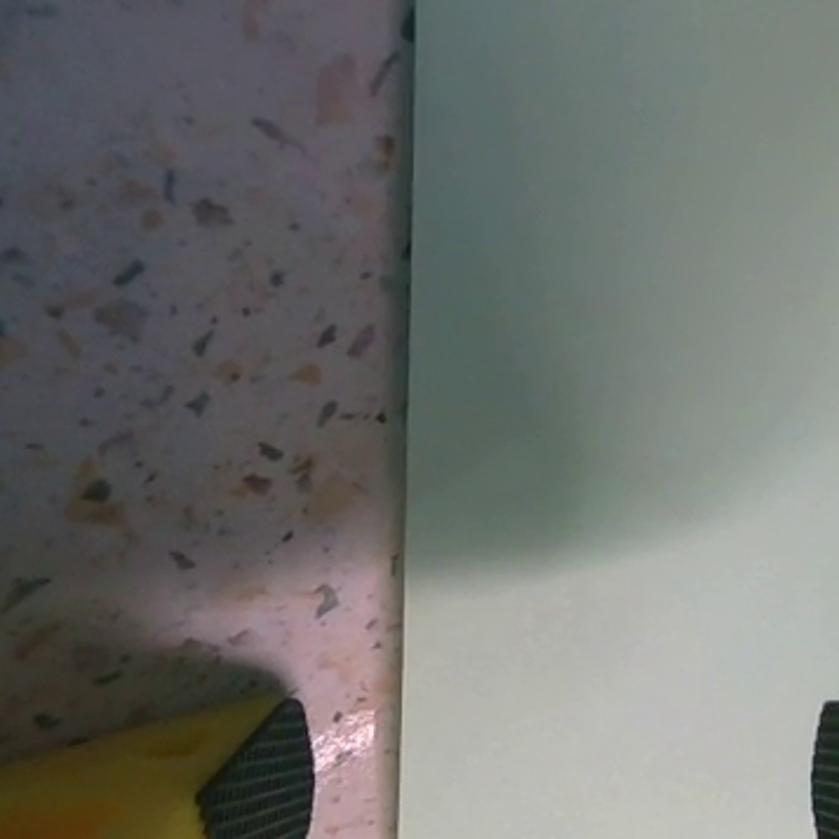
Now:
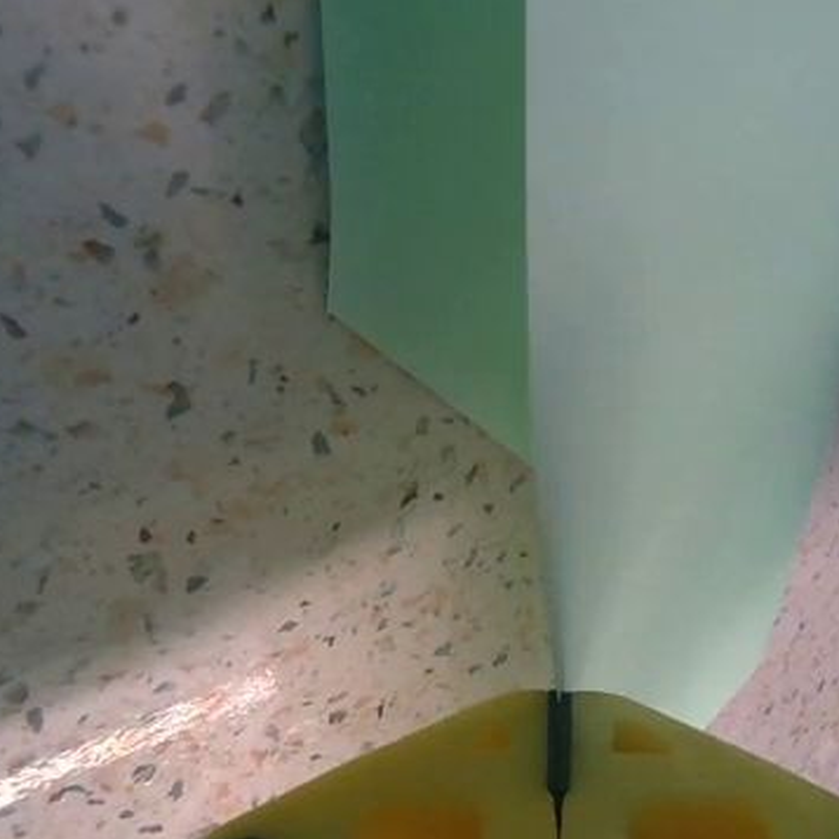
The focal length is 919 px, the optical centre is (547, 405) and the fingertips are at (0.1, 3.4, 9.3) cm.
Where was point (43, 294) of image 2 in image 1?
[209, 529]
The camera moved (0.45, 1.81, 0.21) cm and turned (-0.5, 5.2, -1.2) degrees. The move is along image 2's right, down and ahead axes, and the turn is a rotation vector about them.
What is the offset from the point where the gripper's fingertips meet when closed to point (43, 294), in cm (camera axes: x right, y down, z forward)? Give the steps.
In image 1: (209, 529)
Lens distortion: small
Corrected for the turn = (209, 529) rotated by (0.5, -5.2, 1.2) degrees = (109, 517)
Disparity in y = 517 - 294 = 223 px
Pixels from centre = 517 - 405 = 112 px
Depth = (focal length · move down - pixels from centre · move ahead) / disparity = (919 · 1.81 - 112 · 0.21) / 223 = (1663.39 - 23.52) / 223 = 1639.87 / 223 = 7.4 cm
Right of the camera = (x - centre x) · depth / focal length = (43 - 547) · 7.4 / 919 = -4.1 cm
Down from the camera = (y - centre y) · depth / focal length = (294 - 405) · 7.4 / 919 = -0.9 cm
From the fingertips = (right, down, depth) - fingertips = (-4.1, -0.9, 7.4) - (0.1, 3.4, 9.3) = (-4.2, -4.3, -1.9) cm
Between the fingers? no
